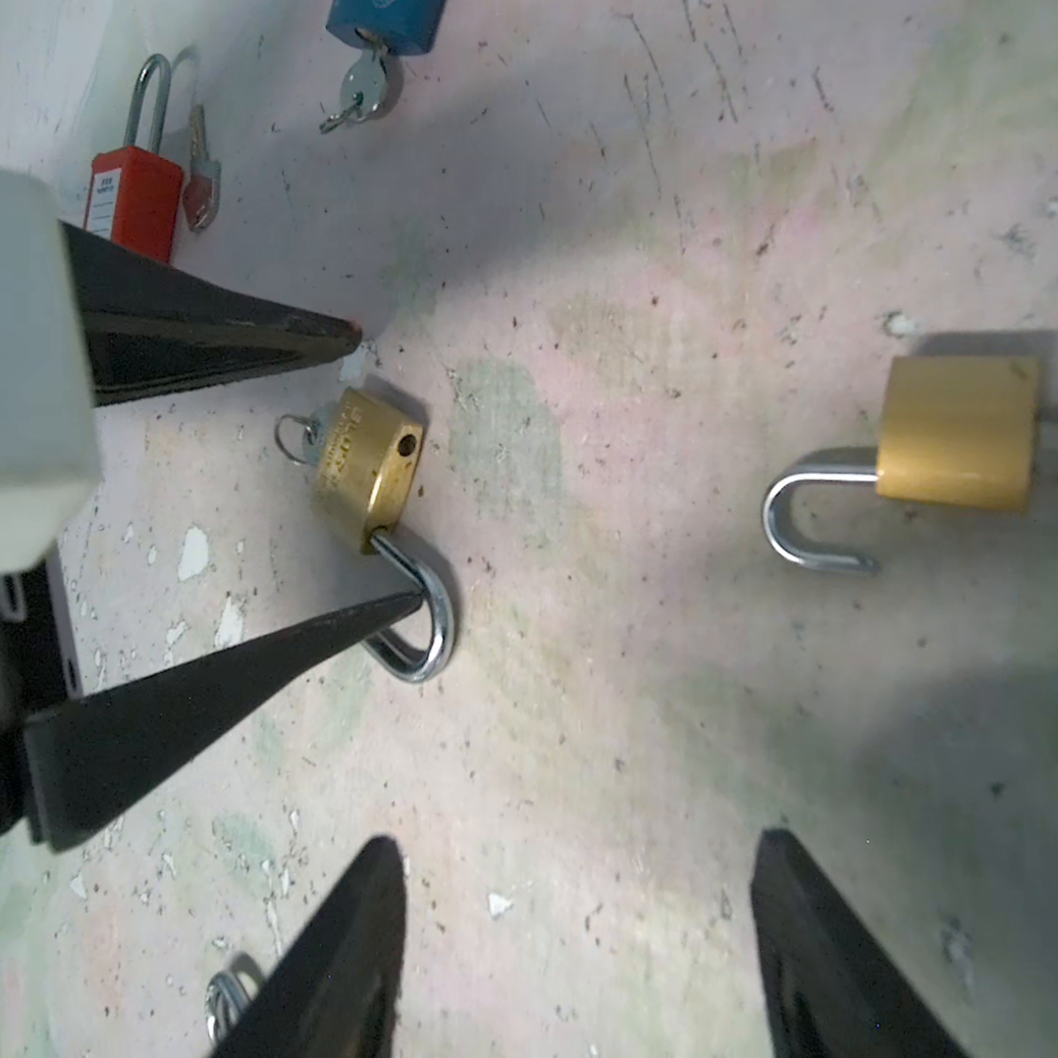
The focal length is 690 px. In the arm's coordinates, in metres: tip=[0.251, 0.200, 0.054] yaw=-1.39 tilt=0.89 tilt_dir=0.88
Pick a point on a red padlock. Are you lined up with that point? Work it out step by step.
Red padlock: at (136, 199)
Where the gripper would land if it went straight down: (700, 801)
Gap right in the image ≈ -0.221 m
Gap up in the image ≈ 0.179 m
Image right, in the arm's axes = (cos(yaw), sin(yaw)) = (cos(-1.39), sin(-1.39)) = (0.180, -0.984)
Image up, in the arm's axes = (-sin(yaw), cos(yaw)) = (0.984, 0.180)
Move = gap right × image right + gap up × image up = -0.221 × (0.180, -0.984) + 0.179 × (0.984, 0.180) = (0.136, 0.250) m
Goal = tip + move = (0.251, 0.200) + (0.136, 0.250) = (0.387, 0.450) m
Distance to move = √(0.136² + 0.250²) = 0.285 m
Lined up (within 0.02 m)? 0.285 ≥ 0.02, so no
